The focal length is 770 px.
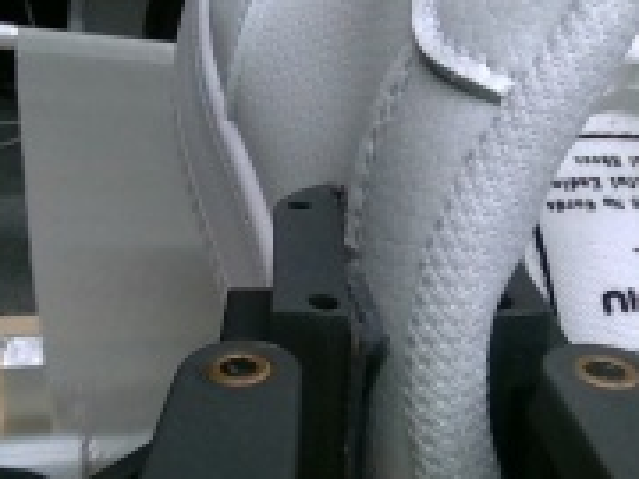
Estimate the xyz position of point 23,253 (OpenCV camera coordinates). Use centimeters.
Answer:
(-60.0, 2.8, 155.0)

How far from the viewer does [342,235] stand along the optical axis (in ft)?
0.306

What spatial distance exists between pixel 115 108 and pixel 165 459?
0.892 ft

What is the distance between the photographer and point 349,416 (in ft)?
0.273

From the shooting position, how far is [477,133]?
0.260 feet

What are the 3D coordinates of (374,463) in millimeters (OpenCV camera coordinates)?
(6, 24, 83)

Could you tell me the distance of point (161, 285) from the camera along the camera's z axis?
0.217m

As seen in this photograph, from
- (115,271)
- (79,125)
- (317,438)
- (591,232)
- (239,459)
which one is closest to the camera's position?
(239,459)

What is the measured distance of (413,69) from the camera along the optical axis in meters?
0.087

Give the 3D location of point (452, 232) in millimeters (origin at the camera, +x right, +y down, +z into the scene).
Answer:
(13, -1, 78)

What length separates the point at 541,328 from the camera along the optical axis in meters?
0.080

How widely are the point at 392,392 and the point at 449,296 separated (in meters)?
0.012

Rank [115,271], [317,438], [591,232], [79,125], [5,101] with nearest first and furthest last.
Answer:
[317,438] → [591,232] → [115,271] → [79,125] → [5,101]

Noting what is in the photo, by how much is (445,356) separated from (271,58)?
0.223ft

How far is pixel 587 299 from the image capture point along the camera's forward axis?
10.0 cm

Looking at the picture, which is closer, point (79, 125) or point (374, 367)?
point (374, 367)

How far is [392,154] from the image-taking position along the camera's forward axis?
0.086 m

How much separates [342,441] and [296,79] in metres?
0.059

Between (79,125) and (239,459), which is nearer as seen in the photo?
(239,459)

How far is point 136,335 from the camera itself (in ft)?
0.644

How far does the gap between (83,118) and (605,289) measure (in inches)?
9.49

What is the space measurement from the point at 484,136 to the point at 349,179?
0.83 inches
